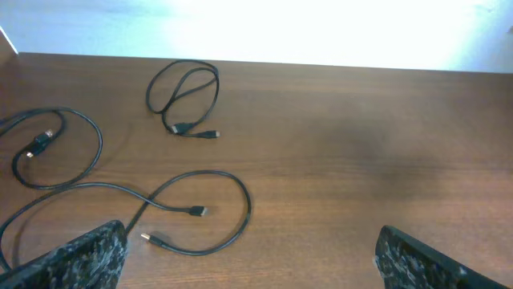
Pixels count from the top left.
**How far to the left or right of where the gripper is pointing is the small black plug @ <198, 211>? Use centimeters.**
left by 9.1 cm

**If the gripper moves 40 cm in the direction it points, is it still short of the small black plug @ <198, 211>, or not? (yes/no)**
no

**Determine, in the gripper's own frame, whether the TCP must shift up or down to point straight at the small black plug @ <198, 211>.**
down

